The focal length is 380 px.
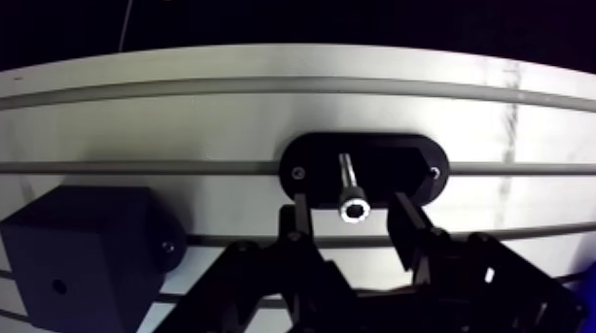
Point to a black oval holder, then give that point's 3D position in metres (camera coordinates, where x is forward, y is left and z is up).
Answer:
(405, 165), at (0.213, -0.063, 0.001)

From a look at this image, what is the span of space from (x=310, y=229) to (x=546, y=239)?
21.9 centimetres

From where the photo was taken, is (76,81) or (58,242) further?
(76,81)

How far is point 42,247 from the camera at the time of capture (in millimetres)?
162

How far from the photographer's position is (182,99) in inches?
8.40

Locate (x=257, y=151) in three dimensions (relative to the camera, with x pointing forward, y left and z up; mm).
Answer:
(222, 24, 9)

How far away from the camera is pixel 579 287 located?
0.851 ft

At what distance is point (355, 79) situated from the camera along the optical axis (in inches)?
8.46

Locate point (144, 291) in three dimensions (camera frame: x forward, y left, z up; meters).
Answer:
(0.205, 0.093, -0.077)

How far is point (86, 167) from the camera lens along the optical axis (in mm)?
226

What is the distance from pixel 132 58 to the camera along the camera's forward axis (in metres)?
0.206

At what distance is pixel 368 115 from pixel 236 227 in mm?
108

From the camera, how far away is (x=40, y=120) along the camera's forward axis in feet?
0.700

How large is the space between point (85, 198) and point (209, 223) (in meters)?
0.083

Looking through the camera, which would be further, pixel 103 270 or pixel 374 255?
pixel 374 255

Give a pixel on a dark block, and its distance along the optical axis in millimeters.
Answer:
(79, 258), 163 millimeters

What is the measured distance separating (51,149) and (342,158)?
197 mm

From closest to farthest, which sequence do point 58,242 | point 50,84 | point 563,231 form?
point 58,242 < point 50,84 < point 563,231

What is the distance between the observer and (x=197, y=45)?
0.675 ft
